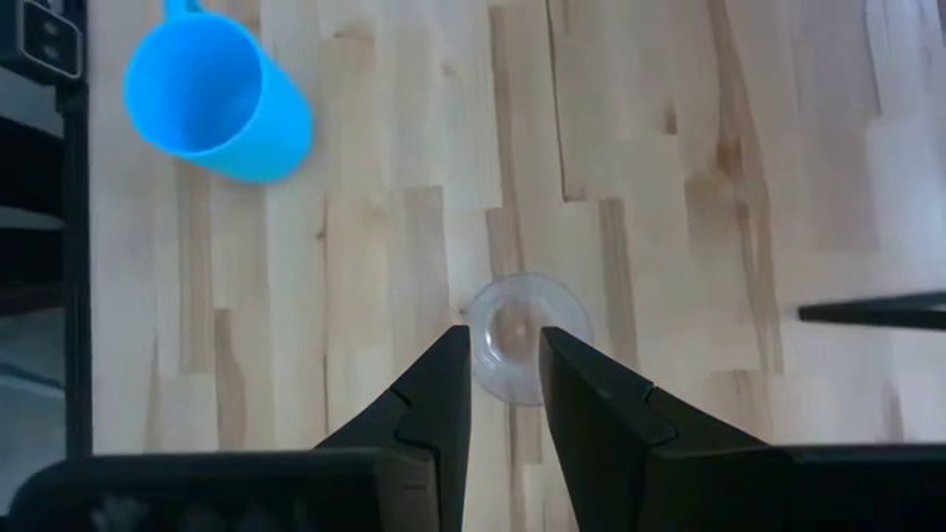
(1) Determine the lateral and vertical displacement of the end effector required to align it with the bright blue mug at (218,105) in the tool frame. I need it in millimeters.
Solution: Left by 193 millimeters, then up by 43 millimeters
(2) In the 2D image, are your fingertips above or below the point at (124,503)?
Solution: Above
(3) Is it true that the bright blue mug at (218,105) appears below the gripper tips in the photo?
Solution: No
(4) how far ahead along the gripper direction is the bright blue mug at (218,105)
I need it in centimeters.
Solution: 26.6 centimeters
